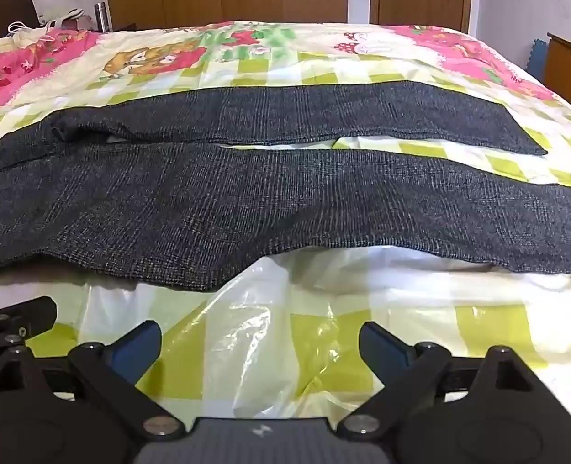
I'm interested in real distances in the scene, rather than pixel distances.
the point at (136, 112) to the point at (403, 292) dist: 37 centimeters
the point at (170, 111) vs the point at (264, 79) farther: the point at (264, 79)
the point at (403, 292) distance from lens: 21 centimeters
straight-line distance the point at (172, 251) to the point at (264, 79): 36 centimeters
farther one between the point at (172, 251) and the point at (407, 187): the point at (407, 187)
